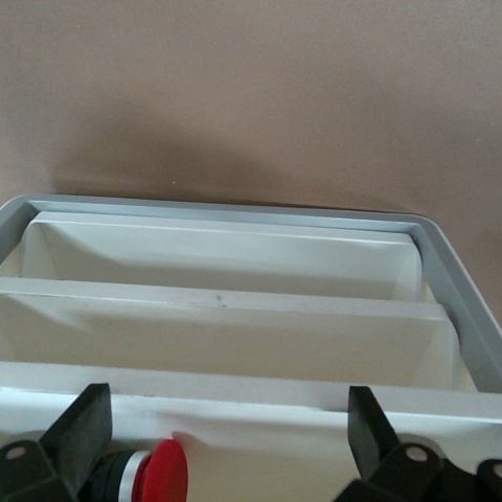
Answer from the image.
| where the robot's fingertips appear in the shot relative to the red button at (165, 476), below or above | above |
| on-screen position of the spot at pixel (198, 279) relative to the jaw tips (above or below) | above |
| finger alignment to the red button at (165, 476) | left by 23 mm; down by 18 mm |
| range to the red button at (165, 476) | 149 mm |
